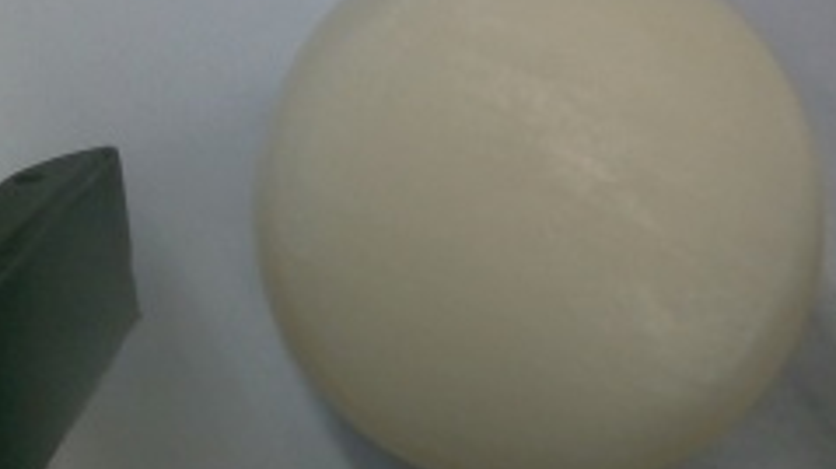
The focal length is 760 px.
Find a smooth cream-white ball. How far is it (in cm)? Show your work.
Pixel: (540, 180)
Opposite edges: (257, 213), (820, 213)
Size in the image = 820 - 257 = 563 px
True size ≈ 6.4 cm
Distance from the camera = focal length × true size / size in the image = 760 × 6.4 / 563 = 8.6 cm
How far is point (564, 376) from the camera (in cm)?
8.0
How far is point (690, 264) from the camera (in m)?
0.081
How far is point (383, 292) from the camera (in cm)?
8.3
